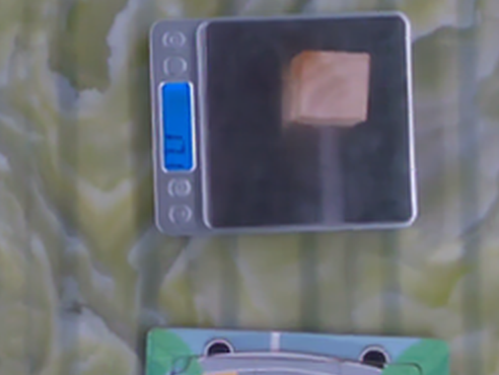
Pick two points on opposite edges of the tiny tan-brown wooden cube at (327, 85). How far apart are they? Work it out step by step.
Actual span ~ 3.3 cm
Opposite edges: (327, 51), (327, 124)
Apparent span = 124 - 51 = 73 px
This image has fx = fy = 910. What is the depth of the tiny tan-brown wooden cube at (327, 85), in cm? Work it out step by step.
Depth = focal length * actual span / apparent span = 910 * 3.3 / 73 = 41.1 cm
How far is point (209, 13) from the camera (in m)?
0.458
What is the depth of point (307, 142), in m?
0.444
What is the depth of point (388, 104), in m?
0.444
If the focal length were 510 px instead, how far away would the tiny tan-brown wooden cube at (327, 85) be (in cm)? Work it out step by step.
Depth = focal length * actual span / apparent span = 510 * 3.3 / 73 = 23.1 cm
